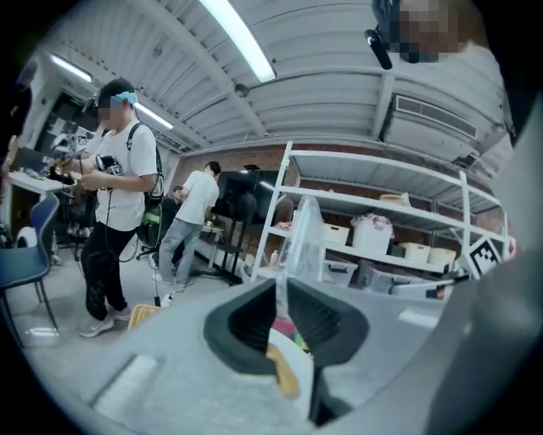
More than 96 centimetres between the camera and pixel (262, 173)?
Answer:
Yes.
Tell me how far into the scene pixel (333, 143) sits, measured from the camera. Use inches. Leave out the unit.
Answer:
66.6
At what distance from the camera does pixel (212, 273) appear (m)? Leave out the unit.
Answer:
1.640
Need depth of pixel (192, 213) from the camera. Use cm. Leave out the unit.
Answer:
121.7
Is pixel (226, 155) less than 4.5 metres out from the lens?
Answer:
Yes.
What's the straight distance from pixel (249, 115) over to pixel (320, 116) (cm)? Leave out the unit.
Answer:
112.7
